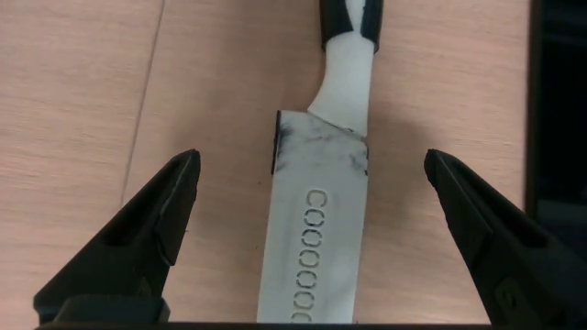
Q: Find the distance between point x=486, y=279 and point x=396, y=241. Answer in millimetres.
A: roughly 52 mm
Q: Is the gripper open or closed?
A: The gripper is open.
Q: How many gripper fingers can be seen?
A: There are two gripper fingers in view.
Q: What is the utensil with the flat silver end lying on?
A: A wooden surface
Q: Is point x=486, y=279 nearer the camera than point x=396, y=241 is? Answer yes or no.
A: yes
Q: Could you estimate how far the spot near x=315, y=220 is from the camera, in millimetres?
A: roughly 128 mm
Q: Estimate the distance between the camera and point x=373, y=127. Answer in millimetres.
A: roughly 149 mm
